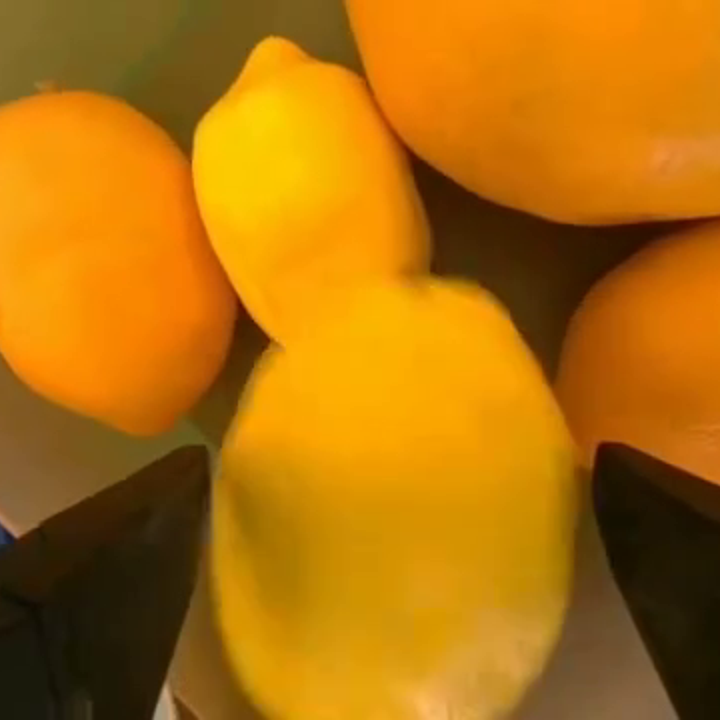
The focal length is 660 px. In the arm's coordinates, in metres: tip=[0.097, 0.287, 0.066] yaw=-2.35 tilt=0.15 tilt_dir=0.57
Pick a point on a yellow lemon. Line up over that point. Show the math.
Yellow lemon: at (391, 499)
Going straight down, the gripper lands at: (412, 473)
Gap right in the picture ≈ -0.003 m
Gap up in the picture ≈ 0.001 m
Picture right, in the arm's axes = (cos(yaw), sin(yaw)) = (cos(-2.35), sin(-2.35)) = (-0.703, -0.711)
Picture up, in the arm's axes = (-sin(yaw), cos(yaw)) = (0.711, -0.703)
Move = gap right × picture right + gap up × picture up = -0.003 × (-0.703, -0.711) + 0.001 × (0.711, -0.703) = (0.003, 0.001) m
Goal = tip + move = (0.097, 0.287) + (0.003, 0.001) = (0.100, 0.288) m
Distance to move = √(0.003² + 0.001²) = 0.003 m
Lined up to begin with (within 0.02 m)? 0.003 < 0.02, so yes
